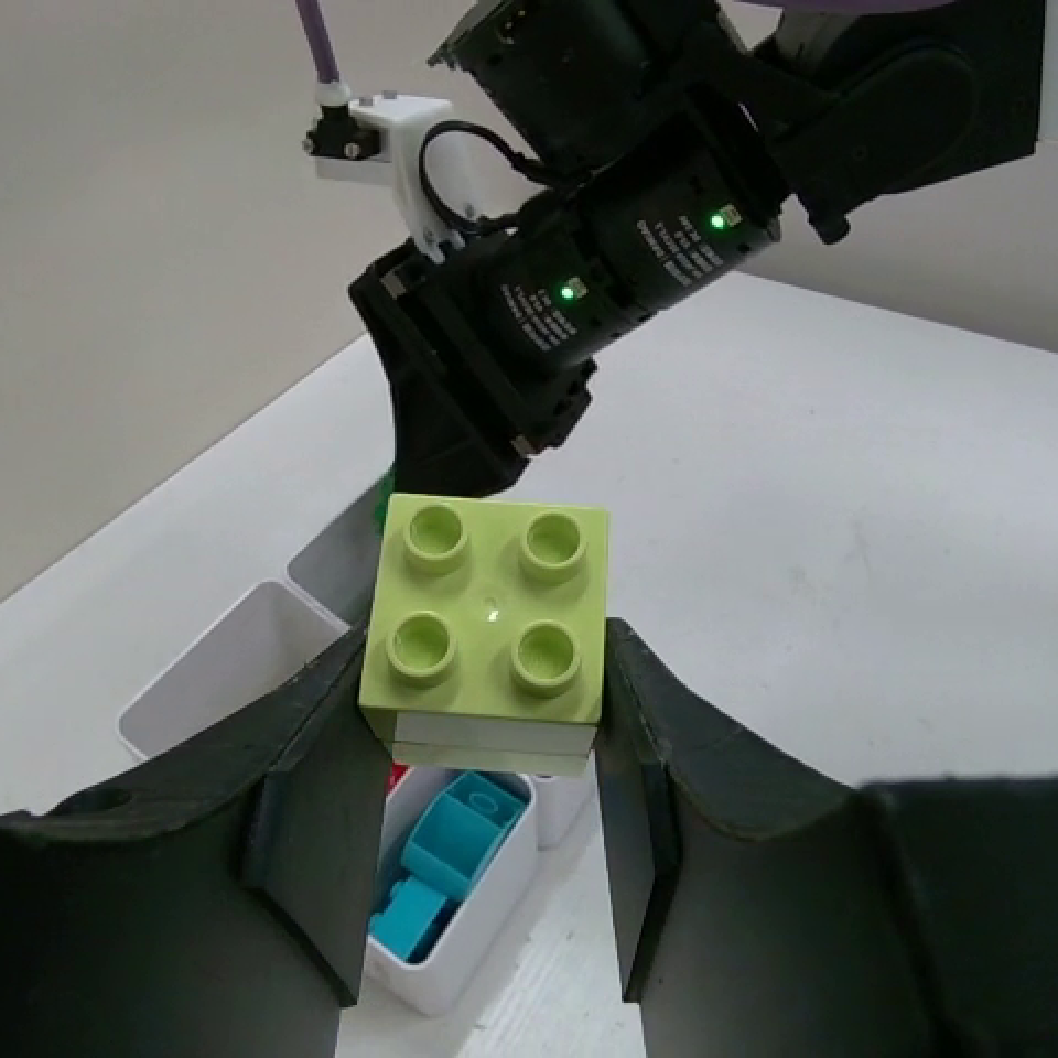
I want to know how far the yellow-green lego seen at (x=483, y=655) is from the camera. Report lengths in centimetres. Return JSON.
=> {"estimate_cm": 11.2}
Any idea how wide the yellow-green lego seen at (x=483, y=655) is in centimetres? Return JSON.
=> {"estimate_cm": 3.0}
